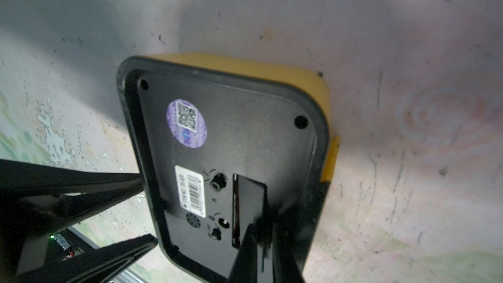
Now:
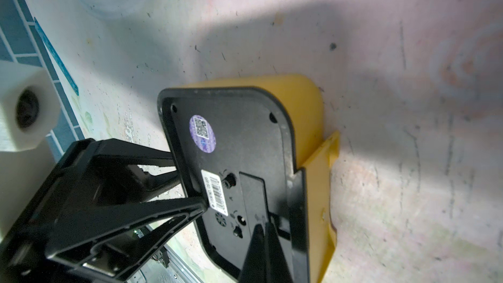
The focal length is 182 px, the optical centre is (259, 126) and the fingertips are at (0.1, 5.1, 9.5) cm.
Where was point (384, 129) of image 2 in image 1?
[353, 153]
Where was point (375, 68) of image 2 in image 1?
[354, 102]
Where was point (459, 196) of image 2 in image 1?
[399, 208]
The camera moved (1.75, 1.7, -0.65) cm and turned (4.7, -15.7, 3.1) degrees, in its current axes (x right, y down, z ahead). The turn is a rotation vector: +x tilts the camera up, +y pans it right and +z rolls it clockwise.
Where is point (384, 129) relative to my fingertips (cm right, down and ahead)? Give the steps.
Same point in image 1: (353, 153)
Lens distortion: small
Without the rotation = (353, 153) rotated by (-4.7, 15.7, -3.1) degrees = (434, 168)
Parallax in x = 434 − 384 = 50 px
Pixels from centre = 434 − 259 = 175 px
Depth = (focal length × move right − pixels from centre × move ahead) / parallax = (182 × 1.75 − 175 × (-0.65)) / 50 = (318.5 − (-113.75)) / 50 = 432.25 / 50 = 8.6 cm
Right of the camera = (x − centre x) × depth / focal length = (384 − 259) × 8.6 / 182 = 5.9 cm
Down from the camera = (y − centre y) × depth / focal length = (129 − 126) × 8.6 / 182 = 0.1 cm
From the fingertips = (right, down, depth) − fingertips = (5.9, 0.1, 8.6) − (0.1, 5.1, 9.5) = (5.8, -5.0, -0.9) cm
Between the fingers? no
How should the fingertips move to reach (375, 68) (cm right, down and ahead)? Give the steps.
Same point in image 1: (354, 102)
Lens distortion: small
Without the rotation = (354, 102) rotated by (-4.7, 15.7, -3.1) degrees = (427, 106)
Parallax in x = 427 − 375 = 52 px
Pixels from centre = 427 − 259 = 168 px
Depth = (focal length × move right − pixels from centre × move ahead) / parallax = (182 × 1.75 − 168 × (-0.65)) / 52 = (318.5 − (-109.2)) / 52 = 427.7 / 52 = 8.2 cm
Right of the camera = (x − centre x) × depth / focal length = (375 − 259) × 8.2 / 182 = 5.2 cm
Down from the camera = (y − centre y) × depth / focal length = (68 − 126) × 8.2 / 182 = -2.6 cm
From the fingertips = (right, down, depth) − fingertips = (5.2, -2.6, 8.2) − (0.1, 5.1, 9.5) = (5.1, -7.7, -1.3) cm
Between the fingers? no
